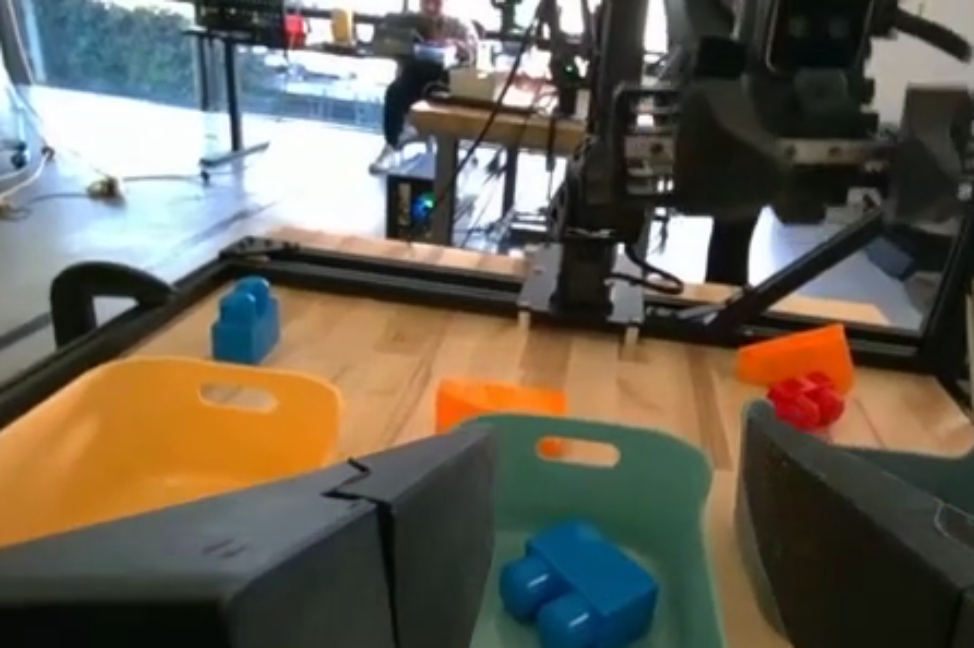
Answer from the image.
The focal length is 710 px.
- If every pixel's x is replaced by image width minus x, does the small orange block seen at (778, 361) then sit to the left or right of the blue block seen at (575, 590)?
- left
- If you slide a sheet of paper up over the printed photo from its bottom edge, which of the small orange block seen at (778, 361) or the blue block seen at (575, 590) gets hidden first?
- the blue block
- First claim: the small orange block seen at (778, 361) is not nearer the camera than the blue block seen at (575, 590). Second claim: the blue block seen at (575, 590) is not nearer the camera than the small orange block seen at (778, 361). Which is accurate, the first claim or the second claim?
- the first claim
